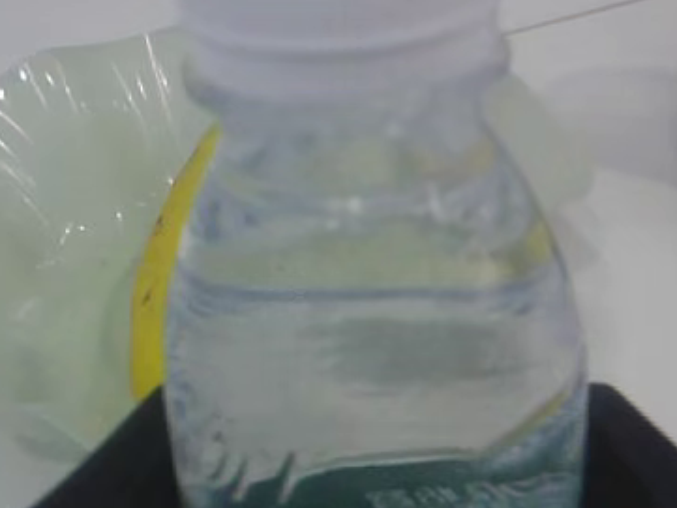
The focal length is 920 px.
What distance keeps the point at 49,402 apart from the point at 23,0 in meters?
0.329

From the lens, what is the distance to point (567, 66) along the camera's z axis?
0.419 meters

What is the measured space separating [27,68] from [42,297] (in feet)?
0.278

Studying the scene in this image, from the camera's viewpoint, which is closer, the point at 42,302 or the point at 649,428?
the point at 649,428

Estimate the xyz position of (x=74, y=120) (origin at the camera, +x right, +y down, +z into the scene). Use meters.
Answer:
(-0.096, -0.049, 0.337)

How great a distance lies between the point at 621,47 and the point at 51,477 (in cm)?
31.4

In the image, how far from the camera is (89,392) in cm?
28.0

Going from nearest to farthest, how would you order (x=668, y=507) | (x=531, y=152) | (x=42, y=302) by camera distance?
(x=668, y=507), (x=531, y=152), (x=42, y=302)

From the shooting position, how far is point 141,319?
0.234 m

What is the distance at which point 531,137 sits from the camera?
0.285 meters

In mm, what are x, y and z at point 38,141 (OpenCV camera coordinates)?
(-106, -40, 329)

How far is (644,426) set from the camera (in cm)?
10.3

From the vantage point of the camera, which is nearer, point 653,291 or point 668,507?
point 668,507

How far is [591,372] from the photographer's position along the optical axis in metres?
0.275

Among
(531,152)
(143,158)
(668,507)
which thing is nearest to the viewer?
(668,507)

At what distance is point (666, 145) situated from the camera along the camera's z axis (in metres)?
0.364

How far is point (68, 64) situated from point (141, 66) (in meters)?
0.026

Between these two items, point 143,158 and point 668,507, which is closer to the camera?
point 668,507

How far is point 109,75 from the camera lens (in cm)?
34.4

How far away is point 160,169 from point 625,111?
0.639 feet

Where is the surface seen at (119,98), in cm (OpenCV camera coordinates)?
(-8.2, -5.8, 34.4)

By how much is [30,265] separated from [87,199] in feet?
0.114

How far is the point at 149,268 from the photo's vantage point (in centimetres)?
25.0
